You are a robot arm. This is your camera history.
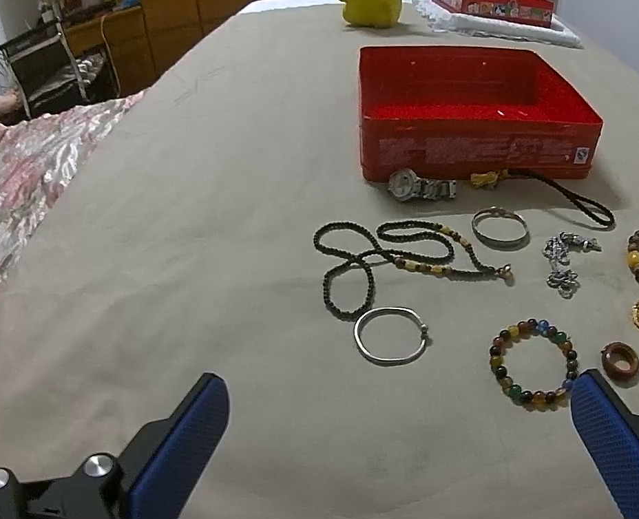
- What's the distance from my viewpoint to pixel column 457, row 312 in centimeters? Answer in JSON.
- {"estimate_cm": 28.2}
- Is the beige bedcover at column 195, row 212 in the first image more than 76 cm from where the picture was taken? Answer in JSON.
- {"estimate": false}
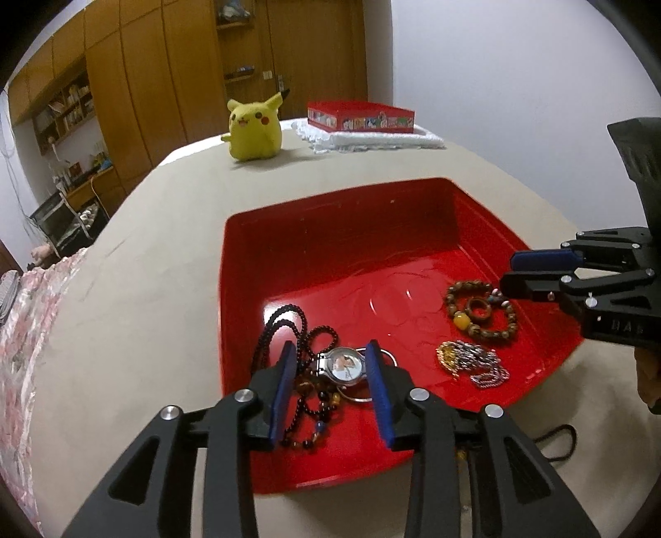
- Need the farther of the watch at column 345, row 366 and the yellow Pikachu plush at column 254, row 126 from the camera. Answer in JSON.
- {"estimate": "yellow Pikachu plush"}
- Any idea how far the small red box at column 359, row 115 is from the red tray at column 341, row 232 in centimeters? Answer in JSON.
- {"estimate_cm": 43.6}
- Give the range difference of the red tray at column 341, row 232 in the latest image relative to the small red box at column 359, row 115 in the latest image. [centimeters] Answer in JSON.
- {"estimate_cm": -25.0}
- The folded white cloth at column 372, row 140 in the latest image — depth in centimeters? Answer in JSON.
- {"estimate_cm": 51.9}
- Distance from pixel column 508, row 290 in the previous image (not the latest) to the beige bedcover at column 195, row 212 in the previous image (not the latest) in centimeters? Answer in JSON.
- {"estimate_cm": 29.2}
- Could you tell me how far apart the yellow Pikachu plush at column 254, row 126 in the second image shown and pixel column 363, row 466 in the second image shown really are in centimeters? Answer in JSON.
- {"estimate_cm": 57.9}
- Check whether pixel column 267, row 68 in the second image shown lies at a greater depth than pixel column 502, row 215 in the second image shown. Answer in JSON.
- {"estimate": true}
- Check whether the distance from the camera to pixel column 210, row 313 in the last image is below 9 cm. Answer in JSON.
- {"estimate": false}
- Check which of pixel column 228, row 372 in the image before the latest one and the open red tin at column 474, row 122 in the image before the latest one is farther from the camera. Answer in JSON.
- {"estimate": "open red tin at column 474, row 122 in the image before the latest one"}
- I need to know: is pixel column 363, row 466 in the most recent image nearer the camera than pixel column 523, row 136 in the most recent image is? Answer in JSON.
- {"estimate": true}
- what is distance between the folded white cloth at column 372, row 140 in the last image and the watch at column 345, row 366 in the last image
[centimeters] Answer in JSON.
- {"estimate_cm": 52.6}
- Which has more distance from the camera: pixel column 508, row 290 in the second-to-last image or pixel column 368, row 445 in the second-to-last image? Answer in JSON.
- {"estimate": "pixel column 508, row 290 in the second-to-last image"}
